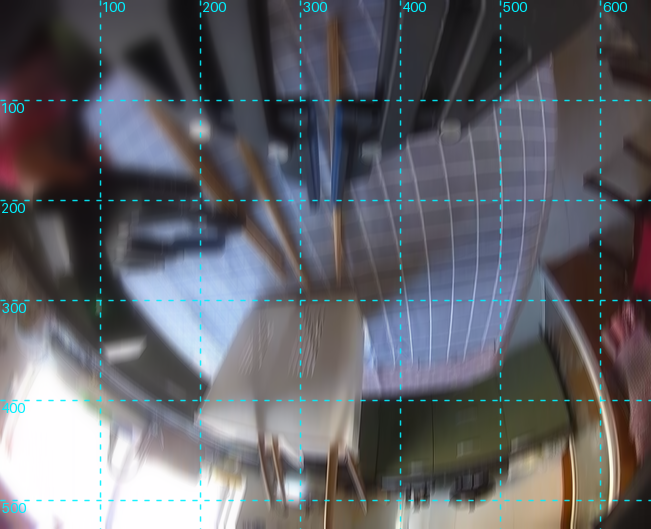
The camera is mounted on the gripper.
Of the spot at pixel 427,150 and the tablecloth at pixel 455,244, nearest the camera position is the spot at pixel 427,150.
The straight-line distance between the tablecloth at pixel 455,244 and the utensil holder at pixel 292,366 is 18.3 centimeters.
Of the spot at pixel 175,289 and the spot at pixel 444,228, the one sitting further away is the spot at pixel 175,289.
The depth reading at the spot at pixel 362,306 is 27.2 centimeters.
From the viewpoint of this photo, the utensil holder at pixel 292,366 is 20.1 centimeters away.
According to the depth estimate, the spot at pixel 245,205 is 21.9 centimeters from the camera.
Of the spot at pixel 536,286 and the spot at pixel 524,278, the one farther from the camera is the spot at pixel 536,286.
